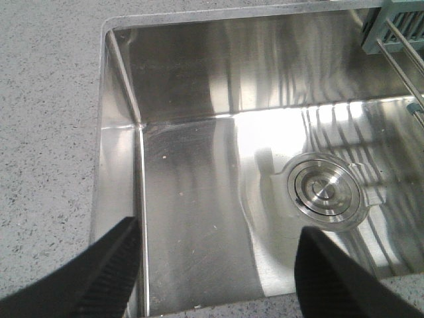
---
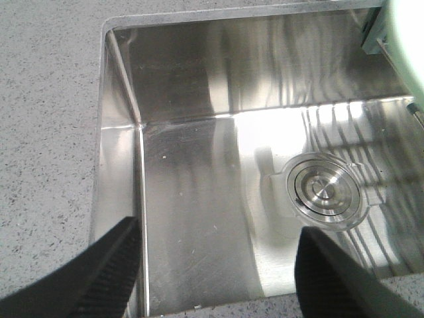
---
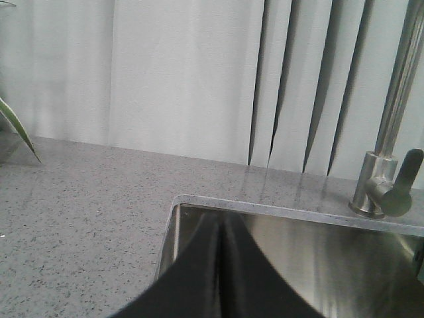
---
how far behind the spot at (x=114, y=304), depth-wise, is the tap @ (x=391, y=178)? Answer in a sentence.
The tap @ (x=391, y=178) sits 20.7 cm further back.
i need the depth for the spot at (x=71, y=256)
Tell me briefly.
Close to 30.2 cm.
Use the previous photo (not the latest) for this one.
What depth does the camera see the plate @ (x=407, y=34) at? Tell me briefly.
19.4 cm from the camera.
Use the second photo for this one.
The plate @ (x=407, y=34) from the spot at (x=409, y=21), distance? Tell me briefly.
Estimated: 1.2 cm.
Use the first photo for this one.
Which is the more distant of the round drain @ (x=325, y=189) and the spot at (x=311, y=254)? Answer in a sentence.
That would be the round drain @ (x=325, y=189).
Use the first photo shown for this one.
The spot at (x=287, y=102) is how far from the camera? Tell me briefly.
About 57.6 cm from the camera.
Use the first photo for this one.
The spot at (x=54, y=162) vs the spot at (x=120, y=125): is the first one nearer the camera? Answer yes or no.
Yes
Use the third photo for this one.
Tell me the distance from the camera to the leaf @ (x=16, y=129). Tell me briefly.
Looks like 44.0 cm.
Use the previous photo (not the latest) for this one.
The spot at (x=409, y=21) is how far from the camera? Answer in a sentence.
The depth is 19.9 cm.
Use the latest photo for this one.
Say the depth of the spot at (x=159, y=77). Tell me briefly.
Estimated at 58.4 cm.
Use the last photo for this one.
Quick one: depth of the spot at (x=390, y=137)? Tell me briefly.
Maybe 46.1 cm.
